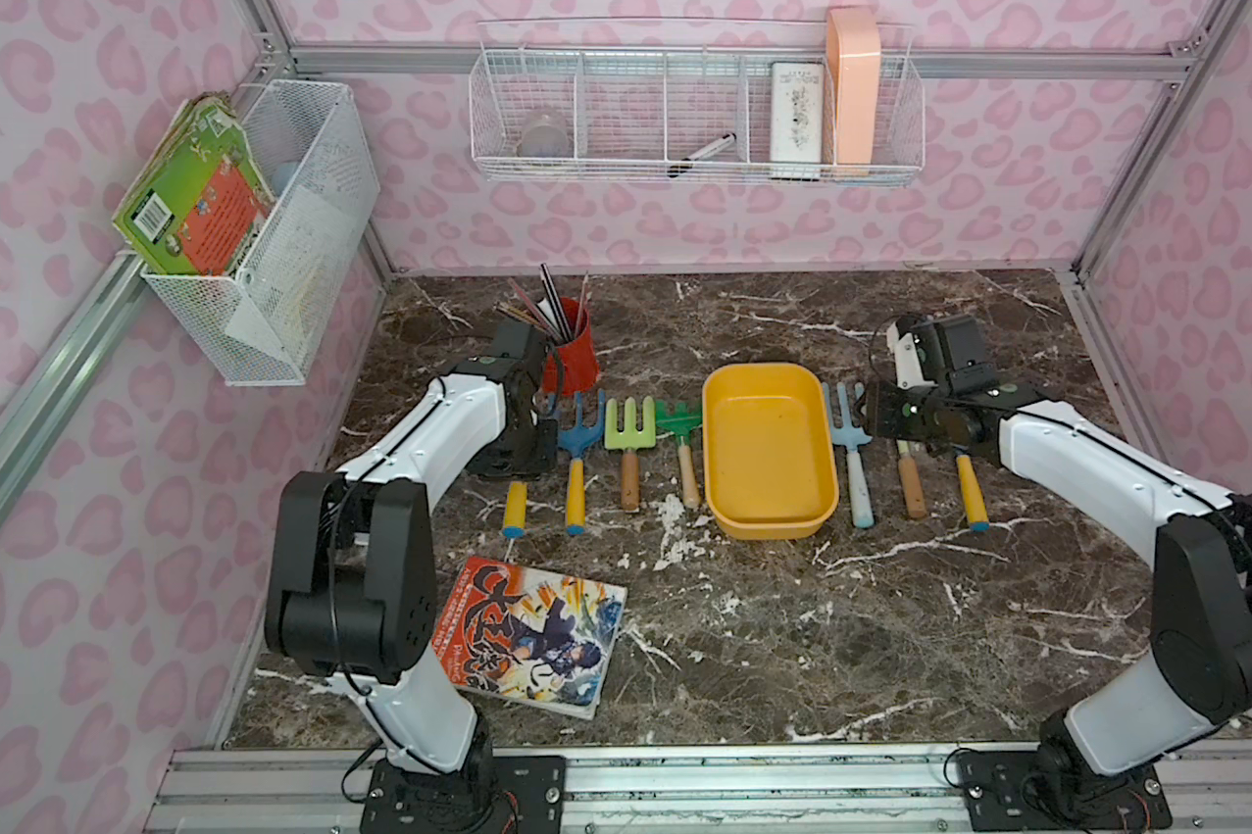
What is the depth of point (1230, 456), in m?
0.961
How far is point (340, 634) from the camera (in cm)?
47.5
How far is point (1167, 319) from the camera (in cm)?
108.2
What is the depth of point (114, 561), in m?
0.715
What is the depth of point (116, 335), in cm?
66.7
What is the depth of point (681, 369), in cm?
110.3
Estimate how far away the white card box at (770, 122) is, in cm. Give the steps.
Edges: (770, 179), (771, 64)
Actual size ≈ 14.9 cm
Size in the image = √((771 - 770)² + (179 - 64)²) = 115 px
Focal length ≈ 730 px
Depth = focal length × actual size / size in the image = 730 × 14.9 / 115 = 94.6 cm
